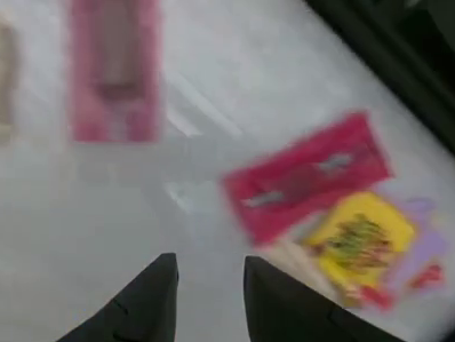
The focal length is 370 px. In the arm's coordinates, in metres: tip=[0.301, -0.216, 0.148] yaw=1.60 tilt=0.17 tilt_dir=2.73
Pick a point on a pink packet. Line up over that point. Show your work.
Pink packet: pixel (114, 22)
Spot straight below the gripper: (178, 187)
Gap right in the image ≈ -0.040 m
Gap up in the image ≈ 0.104 m
Image right, in the arm's axes = (cos(yaw), sin(yaw)) = (cos(1.60), sin(1.60)) = (-0.029, 1.000)
Image up, in the arm's axes = (-sin(yaw), cos(yaw)) = (-1.000, -0.029)
Move = gap right × image right + gap up × image up = -0.040 × (-0.029, 1.000) + 0.104 × (-1.000, -0.029) = (-0.103, -0.043) m
Goal = tip + move = (0.301, -0.216) + (-0.103, -0.043) = (0.198, -0.259) m
Length of the move = √((-0.103)² + (-0.043)²) = 0.112 m
Lined up to begin with (within 0.02 m)? 0.112 ≥ 0.02, so no
